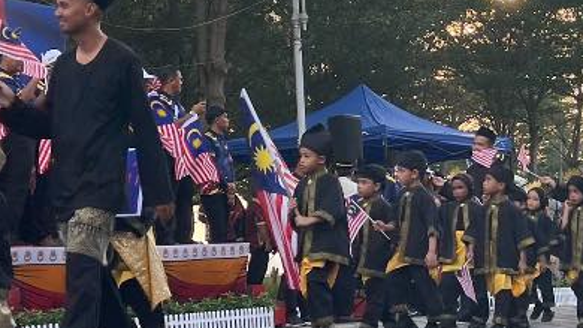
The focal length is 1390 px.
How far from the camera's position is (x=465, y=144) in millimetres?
26479

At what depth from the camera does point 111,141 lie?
8308mm

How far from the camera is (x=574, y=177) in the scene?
617 inches

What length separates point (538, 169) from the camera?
50.5m

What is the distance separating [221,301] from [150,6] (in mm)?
16351

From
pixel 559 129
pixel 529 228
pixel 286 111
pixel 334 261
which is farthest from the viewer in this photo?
pixel 559 129

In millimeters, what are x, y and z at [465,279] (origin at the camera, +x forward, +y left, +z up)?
(16493, -2063, -1364)

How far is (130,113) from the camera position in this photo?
8357 millimetres

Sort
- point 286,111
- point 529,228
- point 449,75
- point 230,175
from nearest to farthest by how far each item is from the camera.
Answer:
point 529,228 < point 230,175 < point 286,111 < point 449,75

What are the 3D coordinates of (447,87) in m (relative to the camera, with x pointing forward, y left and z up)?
(42.68, -4.81, 2.34)

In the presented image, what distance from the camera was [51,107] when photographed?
852 centimetres

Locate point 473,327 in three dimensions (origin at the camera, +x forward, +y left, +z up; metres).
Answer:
(15.58, -2.03, -1.82)

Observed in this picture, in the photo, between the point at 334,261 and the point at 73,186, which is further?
the point at 334,261

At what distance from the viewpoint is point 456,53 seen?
130ft

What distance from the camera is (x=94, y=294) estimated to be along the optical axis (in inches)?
321

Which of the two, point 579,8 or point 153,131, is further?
point 579,8

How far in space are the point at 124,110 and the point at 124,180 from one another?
420 mm

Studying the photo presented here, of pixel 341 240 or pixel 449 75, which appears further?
pixel 449 75

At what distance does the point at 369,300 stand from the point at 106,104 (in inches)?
228

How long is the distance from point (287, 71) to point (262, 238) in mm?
16736

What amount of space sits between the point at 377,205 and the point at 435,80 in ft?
93.7

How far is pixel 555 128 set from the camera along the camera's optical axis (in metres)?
52.6

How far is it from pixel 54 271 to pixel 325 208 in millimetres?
2890
